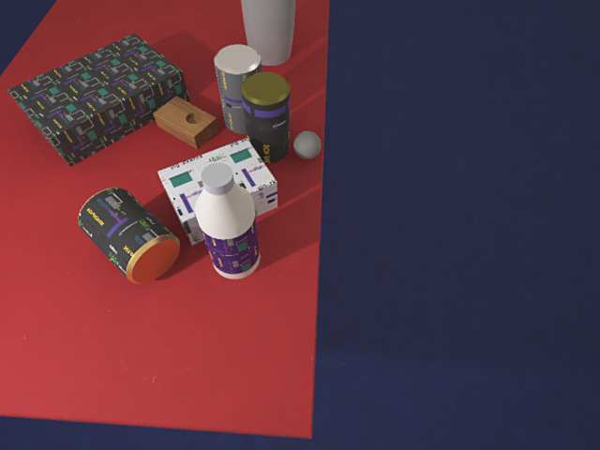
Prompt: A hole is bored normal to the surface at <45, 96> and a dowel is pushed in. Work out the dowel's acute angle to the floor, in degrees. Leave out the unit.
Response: 90

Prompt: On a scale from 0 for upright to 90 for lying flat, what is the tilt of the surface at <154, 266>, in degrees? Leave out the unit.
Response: 0

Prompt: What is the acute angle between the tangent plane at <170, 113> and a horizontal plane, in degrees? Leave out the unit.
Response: 0

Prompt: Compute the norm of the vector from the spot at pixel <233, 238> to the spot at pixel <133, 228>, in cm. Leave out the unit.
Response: 12.8

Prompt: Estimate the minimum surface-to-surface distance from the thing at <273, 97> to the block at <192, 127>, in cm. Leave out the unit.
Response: 5.9

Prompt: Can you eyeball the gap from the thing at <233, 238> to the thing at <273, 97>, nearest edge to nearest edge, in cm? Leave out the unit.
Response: 13.4

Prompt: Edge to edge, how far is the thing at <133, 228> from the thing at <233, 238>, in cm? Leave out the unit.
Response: 3.6

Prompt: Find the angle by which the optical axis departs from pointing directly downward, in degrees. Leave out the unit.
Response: 32

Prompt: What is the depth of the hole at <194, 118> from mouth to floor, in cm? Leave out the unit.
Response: 0.8

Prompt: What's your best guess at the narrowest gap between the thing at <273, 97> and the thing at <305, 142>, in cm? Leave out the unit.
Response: 0.7

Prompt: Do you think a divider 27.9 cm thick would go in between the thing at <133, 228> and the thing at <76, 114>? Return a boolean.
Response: false

